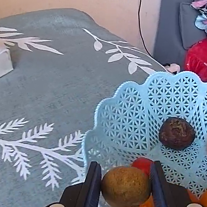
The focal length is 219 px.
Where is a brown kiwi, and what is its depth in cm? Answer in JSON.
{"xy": [126, 186], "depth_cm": 10.8}
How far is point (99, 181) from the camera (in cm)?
10.9
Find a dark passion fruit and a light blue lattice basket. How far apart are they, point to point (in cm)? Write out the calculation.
Dark passion fruit: at (177, 133), depth ≈ 23.0 cm
Light blue lattice basket: at (163, 104), depth ≈ 25.7 cm
Offset across the image ≈ 3.3 cm
Depth offset = 25.7 - 23.0 = 2.7 cm
Total distance = sqrt(offset across the image^2 + depth offset^2) = sqrt(3.3^2 + 2.7^2) = 4.3 cm
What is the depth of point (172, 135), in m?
0.230
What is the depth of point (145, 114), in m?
0.249
